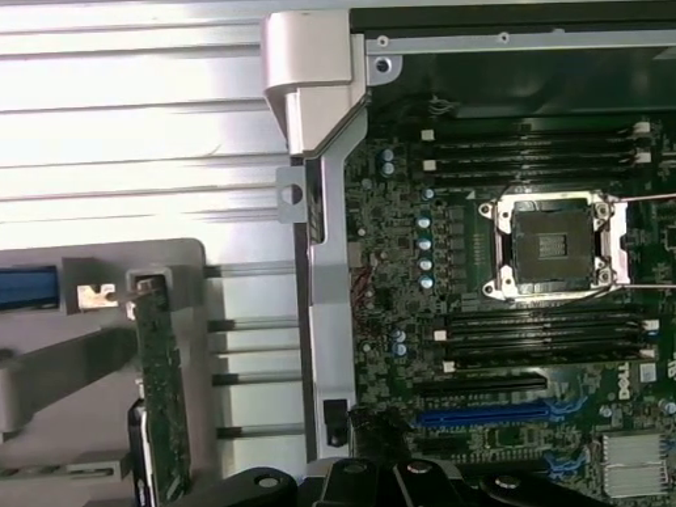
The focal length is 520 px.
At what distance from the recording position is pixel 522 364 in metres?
0.35

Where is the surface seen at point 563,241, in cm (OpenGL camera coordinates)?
(15.9, 0.8, -35.7)

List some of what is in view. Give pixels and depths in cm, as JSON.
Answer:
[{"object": "white DELL logo", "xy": [624, 381], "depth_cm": 35.9}, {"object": "dark green motherboard", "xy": [459, 212], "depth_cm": 35.4}]

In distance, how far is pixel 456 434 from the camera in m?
0.36

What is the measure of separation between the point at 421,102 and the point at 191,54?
178mm

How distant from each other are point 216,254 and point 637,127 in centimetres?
30.6

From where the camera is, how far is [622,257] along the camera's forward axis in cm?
34.7

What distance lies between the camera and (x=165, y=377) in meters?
0.32

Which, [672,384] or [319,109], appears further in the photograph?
[672,384]

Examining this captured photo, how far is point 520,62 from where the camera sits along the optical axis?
22.8 centimetres

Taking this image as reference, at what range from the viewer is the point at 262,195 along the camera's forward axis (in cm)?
37.8

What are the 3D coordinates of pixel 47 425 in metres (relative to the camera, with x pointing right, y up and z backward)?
(-0.210, -0.124, -0.371)

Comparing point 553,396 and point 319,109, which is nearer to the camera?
point 319,109

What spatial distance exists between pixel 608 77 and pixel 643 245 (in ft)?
0.50

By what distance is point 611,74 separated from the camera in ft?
0.84

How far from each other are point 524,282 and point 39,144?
1.184ft

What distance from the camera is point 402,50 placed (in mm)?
211

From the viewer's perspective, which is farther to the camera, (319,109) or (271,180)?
(271,180)
